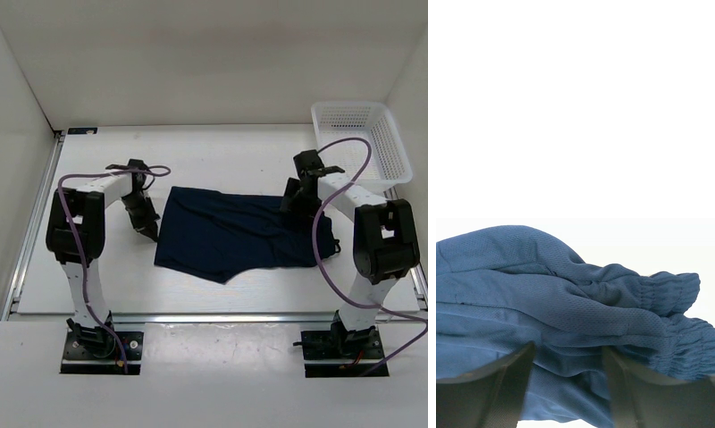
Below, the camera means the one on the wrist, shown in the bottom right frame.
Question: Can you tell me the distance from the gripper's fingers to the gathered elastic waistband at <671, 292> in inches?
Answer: 3.5 inches

